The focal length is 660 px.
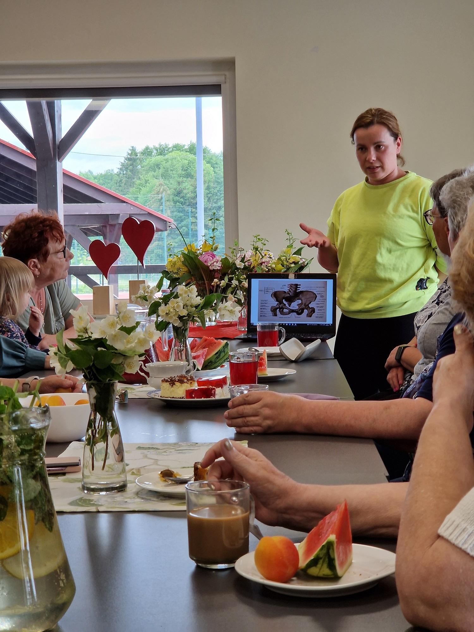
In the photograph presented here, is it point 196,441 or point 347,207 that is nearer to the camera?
point 196,441

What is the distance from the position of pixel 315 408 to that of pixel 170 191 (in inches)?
146

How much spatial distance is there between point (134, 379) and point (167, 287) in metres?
2.01

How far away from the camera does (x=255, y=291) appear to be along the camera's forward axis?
3.07 metres

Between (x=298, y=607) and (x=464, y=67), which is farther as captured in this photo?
(x=464, y=67)

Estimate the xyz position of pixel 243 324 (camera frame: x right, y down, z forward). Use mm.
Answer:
(32, 42, 3467)

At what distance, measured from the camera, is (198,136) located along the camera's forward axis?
482cm

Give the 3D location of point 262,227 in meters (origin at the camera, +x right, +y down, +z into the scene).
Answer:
(0.17, -0.61, 4.54)

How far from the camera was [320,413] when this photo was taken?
1.40 metres

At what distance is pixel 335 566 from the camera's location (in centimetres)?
73

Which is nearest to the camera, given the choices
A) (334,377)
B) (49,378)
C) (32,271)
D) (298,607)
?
(298,607)

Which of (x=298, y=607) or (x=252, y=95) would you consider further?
(x=252, y=95)

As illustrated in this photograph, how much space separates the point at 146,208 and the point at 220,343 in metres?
2.84

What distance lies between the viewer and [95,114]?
481 cm

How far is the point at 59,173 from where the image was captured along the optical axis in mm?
4852

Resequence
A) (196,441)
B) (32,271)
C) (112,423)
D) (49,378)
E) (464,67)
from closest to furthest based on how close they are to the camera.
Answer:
(112,423) → (196,441) → (49,378) → (32,271) → (464,67)

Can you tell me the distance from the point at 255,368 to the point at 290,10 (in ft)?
11.1

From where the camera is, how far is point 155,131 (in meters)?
4.83

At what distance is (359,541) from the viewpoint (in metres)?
0.89

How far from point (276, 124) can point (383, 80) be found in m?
0.77

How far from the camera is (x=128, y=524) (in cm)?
95

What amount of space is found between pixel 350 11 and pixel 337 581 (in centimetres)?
434

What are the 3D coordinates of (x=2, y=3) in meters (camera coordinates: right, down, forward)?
(-1.54, -2.05, 4.36)
